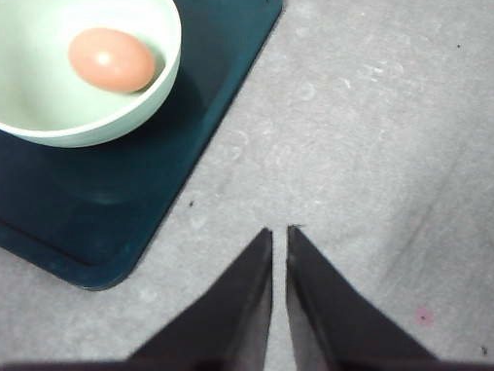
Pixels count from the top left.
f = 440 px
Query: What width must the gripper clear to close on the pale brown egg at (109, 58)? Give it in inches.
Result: 2.3in
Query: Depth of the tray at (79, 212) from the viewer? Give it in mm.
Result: 284mm
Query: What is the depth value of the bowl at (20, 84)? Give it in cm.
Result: 30.0cm
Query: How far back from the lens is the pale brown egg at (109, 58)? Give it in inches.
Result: 11.5in
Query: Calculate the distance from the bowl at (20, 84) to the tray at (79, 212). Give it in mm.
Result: 98mm
